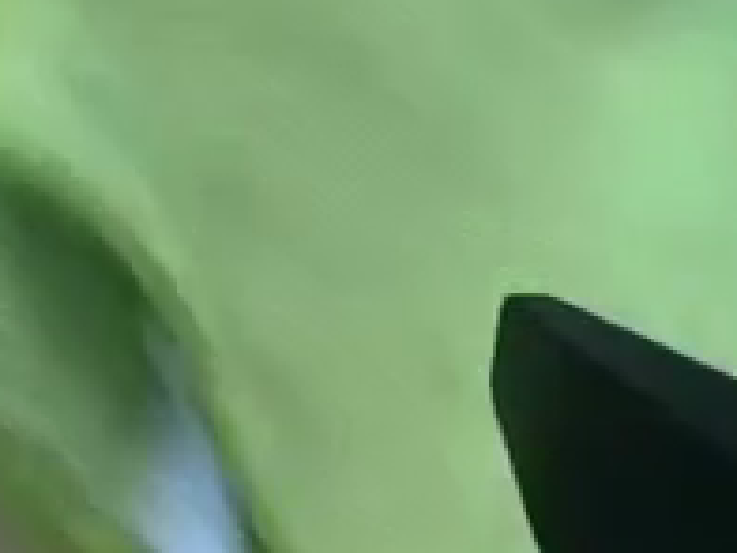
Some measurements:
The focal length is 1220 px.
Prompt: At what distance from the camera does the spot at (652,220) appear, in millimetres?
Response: 213 millimetres

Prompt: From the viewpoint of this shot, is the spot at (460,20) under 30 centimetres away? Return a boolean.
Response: true

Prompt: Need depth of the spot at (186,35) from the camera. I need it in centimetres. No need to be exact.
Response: 17 centimetres

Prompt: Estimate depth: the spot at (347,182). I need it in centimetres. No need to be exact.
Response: 18 centimetres

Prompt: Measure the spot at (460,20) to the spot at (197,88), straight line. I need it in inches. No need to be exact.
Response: 2 inches

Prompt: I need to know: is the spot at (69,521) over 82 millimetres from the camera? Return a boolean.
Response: true

